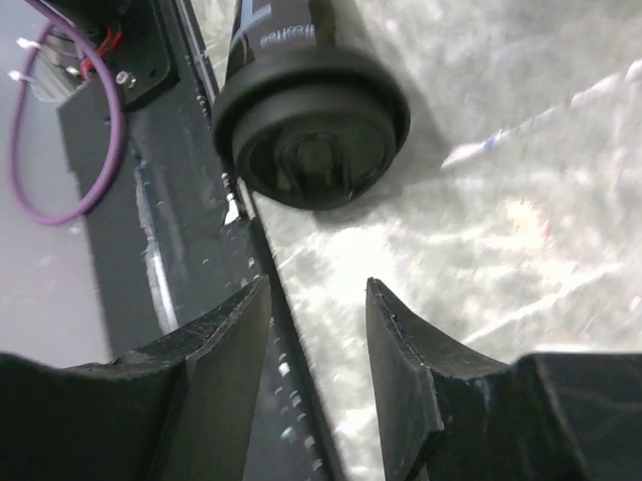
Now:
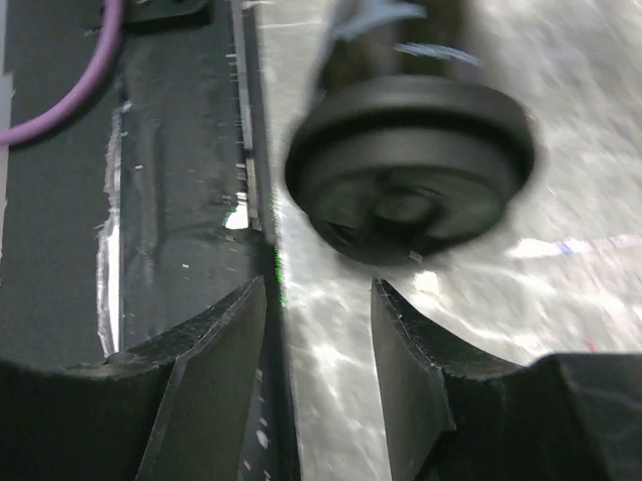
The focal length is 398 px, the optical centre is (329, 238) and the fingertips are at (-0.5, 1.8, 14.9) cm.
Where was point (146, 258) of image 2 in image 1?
[180, 264]
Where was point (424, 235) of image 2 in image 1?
[346, 172]
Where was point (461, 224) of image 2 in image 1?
[366, 155]
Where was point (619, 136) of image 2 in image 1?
[521, 22]
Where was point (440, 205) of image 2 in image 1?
[338, 144]
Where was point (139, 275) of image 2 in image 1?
[179, 277]
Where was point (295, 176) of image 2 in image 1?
[230, 161]
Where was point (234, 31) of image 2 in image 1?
[200, 77]
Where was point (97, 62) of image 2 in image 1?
[114, 140]
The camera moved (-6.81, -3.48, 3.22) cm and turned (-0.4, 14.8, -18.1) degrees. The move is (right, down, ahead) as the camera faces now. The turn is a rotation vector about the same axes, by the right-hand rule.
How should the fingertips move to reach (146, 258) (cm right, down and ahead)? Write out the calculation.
Same point in image 1: (180, 264)
Lens distortion: small
With the camera's turn undone = (180, 264) rotated by (0.4, -14.8, 18.1) degrees = (48, 192)
Parallax in x = 48 - 146 = -98 px
Pixels from centre = 48 - 329 = -281 px
Depth = (focal length * move right - pixels from centre * move ahead) / parallax = (398 * (-6.81) - (-281) * 3.22) / (-98) = (-2710.38 - (-904.82)) / (-98) = -1805.56 / (-98) = 18.4 cm
Right of the camera = (x - centre x) * depth / focal length = (146 - 329) * 18.4 / 398 = -8.5 cm
Down from the camera = (y - centre y) * depth / focal length = (258 - 238) * 18.4 / 398 = 0.9 cm
Offset = (right, down, depth) - fingertips = (-8.5, 0.9, 18.4) - (-0.5, 1.8, 14.9) = (-8.0, -0.9, 3.5) cm
Between the fingers? no
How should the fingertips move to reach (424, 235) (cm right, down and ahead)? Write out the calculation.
Same point in image 1: (346, 172)
Lens distortion: small
With the camera's turn undone = (346, 172) rotated by (0.4, -14.8, 18.1) degrees = (264, 160)
Parallax in x = 264 - 424 = -160 px
Pixels from centre = 264 - 329 = -65 px
Depth = (focal length * move right - pixels from centre * move ahead) / parallax = (398 * (-6.81) - (-65) * 3.22) / (-160) = (-2710.38 - (-209.3)) / (-160) = -2501.08 / (-160) = 15.6 cm
Right of the camera = (x - centre x) * depth / focal length = (424 - 329) * 15.6 / 398 = 3.7 cm
Down from the camera = (y - centre y) * depth / focal length = (235 - 238) * 15.6 / 398 = -0.1 cm
Offset = (right, down, depth) - fingertips = (3.7, -0.1, 15.6) - (-0.5, 1.8, 14.9) = (4.2, -1.9, 0.7) cm
Between the fingers? no
